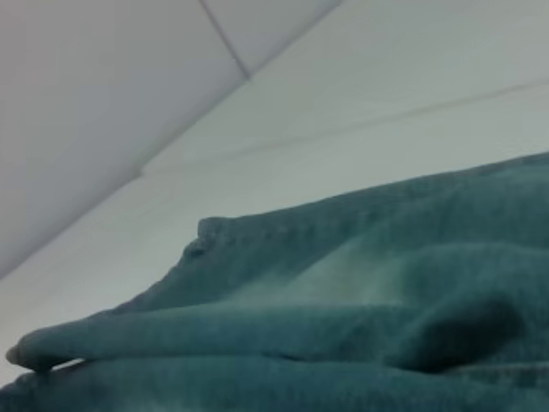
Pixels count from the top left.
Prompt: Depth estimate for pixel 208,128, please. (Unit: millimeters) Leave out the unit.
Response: 1026

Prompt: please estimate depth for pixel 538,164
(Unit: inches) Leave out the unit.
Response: 17.9

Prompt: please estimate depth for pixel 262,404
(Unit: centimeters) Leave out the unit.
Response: 37.8

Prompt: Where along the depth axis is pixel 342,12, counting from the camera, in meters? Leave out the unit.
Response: 1.167

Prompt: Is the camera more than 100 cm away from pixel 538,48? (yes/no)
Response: no

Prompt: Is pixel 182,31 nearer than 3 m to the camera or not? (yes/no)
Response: yes

